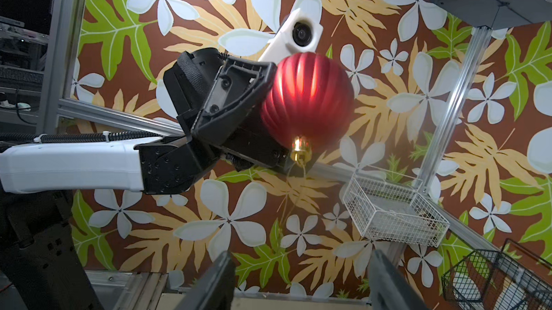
the ribbed red bauble offset left or right of the gripper	0.003m right
TCP advance needed to reach the ribbed red bauble	0.050m
the ribbed red bauble vertical offset from gripper line, end-effector frame	0.046m up
